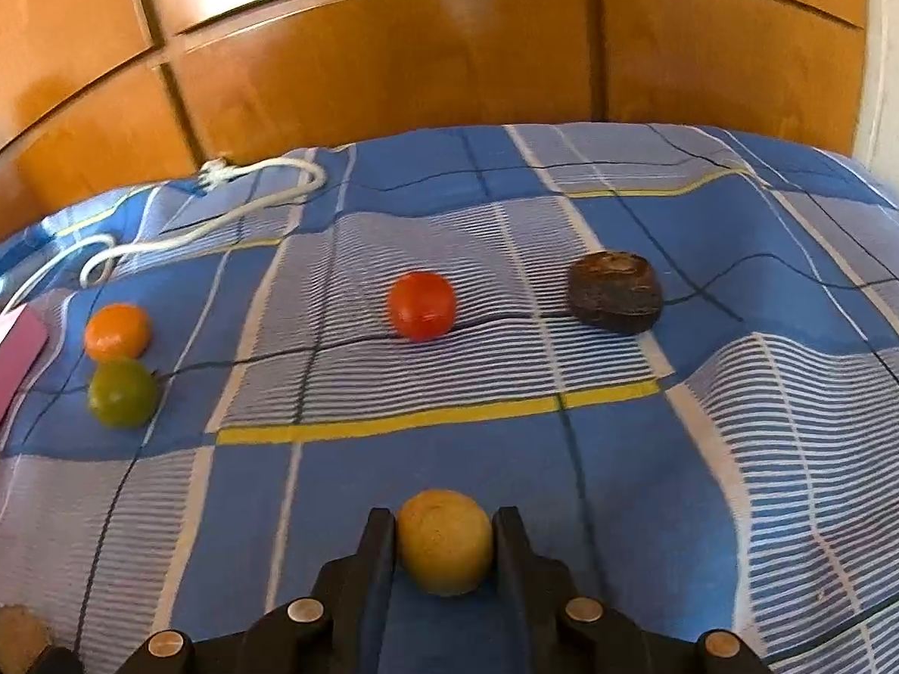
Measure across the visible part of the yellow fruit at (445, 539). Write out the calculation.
Actual size ≈ 2.7 cm
Edges: (445, 489), (445, 597)
Apparent size = 597 − 489 = 108 px
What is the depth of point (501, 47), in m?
0.323
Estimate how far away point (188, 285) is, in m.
0.248
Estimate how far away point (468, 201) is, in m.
0.264
